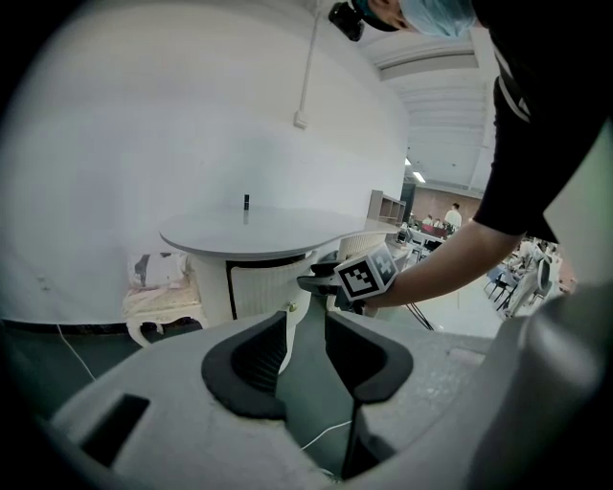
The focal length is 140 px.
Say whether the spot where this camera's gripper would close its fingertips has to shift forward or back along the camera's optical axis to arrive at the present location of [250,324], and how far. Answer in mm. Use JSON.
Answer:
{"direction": "back", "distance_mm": 26}

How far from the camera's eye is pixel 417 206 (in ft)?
16.791

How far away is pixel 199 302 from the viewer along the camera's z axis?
48.9 centimetres

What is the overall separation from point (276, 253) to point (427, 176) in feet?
23.515

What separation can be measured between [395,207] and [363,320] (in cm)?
195.7

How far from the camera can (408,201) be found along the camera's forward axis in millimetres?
2071

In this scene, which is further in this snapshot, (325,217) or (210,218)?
(325,217)

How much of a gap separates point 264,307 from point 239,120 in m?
0.866

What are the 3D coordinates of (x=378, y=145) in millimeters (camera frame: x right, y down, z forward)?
(796, -1068, 1327)

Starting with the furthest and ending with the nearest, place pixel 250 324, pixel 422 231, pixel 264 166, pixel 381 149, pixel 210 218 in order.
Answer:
pixel 422 231
pixel 381 149
pixel 264 166
pixel 210 218
pixel 250 324

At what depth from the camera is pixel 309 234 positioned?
373mm

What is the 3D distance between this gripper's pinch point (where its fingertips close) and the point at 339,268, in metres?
0.140

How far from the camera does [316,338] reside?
33.29 inches

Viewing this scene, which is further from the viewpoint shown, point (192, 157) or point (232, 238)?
point (192, 157)

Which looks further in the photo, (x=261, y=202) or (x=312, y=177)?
(x=312, y=177)

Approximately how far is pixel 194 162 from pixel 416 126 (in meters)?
4.490

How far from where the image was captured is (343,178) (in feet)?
3.766

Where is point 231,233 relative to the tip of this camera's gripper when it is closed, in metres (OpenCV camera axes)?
(-0.171, -0.071, 0.182)

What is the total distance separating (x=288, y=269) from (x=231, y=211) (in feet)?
1.352

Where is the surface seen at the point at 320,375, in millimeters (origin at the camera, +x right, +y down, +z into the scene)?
(74, 724, 616)

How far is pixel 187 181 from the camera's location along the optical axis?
540mm

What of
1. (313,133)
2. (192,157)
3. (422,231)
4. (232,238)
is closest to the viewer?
(232,238)

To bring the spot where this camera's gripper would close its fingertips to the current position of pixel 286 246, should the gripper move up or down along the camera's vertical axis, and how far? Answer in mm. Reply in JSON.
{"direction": "up", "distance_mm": 46}

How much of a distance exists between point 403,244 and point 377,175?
83.1 cm

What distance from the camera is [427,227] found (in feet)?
8.010

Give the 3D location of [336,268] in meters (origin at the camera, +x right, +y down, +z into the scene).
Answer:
(0.052, 0.045, 0.244)

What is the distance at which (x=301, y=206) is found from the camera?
984 millimetres
